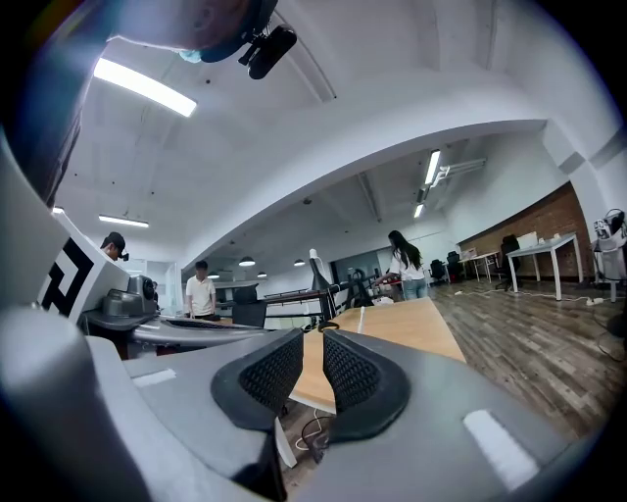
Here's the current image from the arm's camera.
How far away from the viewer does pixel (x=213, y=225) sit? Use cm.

around 271.5 centimetres

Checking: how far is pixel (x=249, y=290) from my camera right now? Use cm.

around 121.0 centimetres

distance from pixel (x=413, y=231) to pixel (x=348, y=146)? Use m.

around 4.814 metres

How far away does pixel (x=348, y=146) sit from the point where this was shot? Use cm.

around 137.5 centimetres

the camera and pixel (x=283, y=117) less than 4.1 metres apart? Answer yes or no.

yes

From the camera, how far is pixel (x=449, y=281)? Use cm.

around 407.5 centimetres

